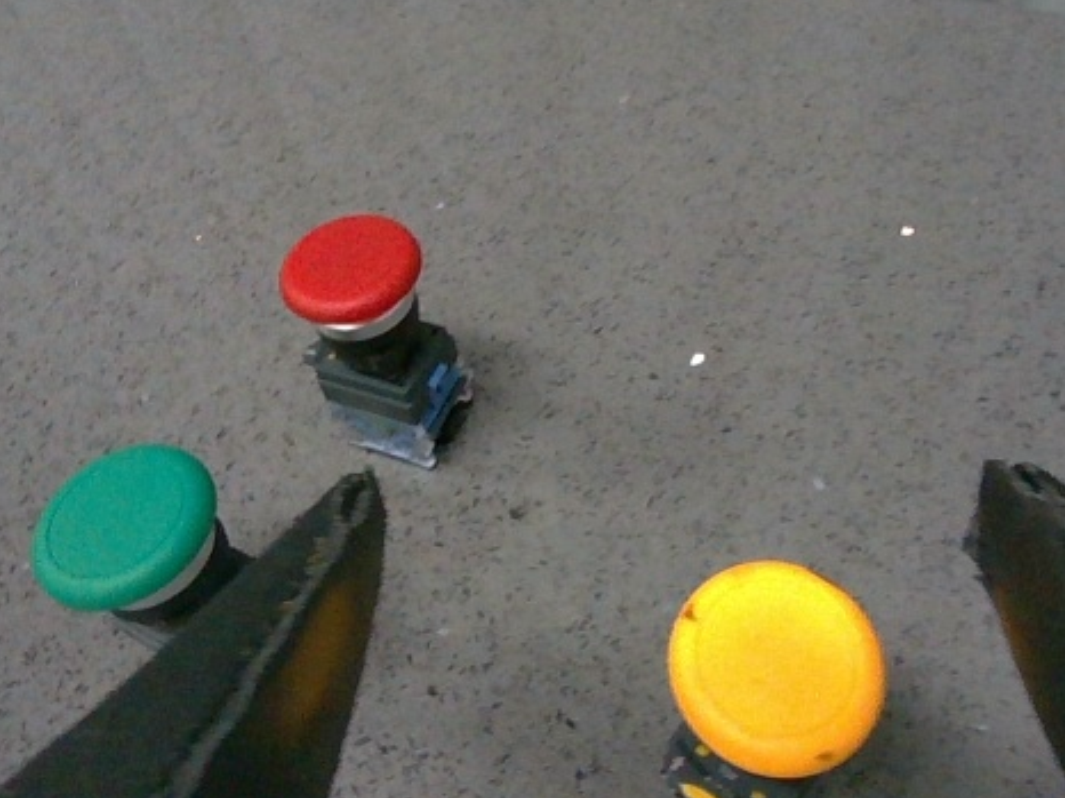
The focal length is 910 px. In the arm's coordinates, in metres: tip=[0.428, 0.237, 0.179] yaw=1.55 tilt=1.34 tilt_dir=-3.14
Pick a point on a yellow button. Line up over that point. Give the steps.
Yellow button: pixel (773, 666)
Going straight down, the gripper lands: below the image
Error right in the image ≈ 0.020 m
Error up in the image ≈ 0.015 m
Image right, in the arm's axes = (cos(yaw), sin(yaw)) = (cos(1.55), sin(1.55)) = (0.021, 1.000)
Image up, in the arm's axes = (-sin(yaw), cos(yaw)) = (-1.000, 0.021)
Move = error right × image right + error up × image up = 0.020 × (0.021, 1.000) + 0.015 × (-1.000, 0.021) = (-0.015, 0.020) m
Goal = tip + move = (0.428, 0.237) + (-0.015, 0.020) = (0.413, 0.257) m
Distance to move = √((-0.015)² + 0.020²) = 0.025 m
Lined up before the move (within 0.02 m)? 0.025 ≥ 0.02, so no
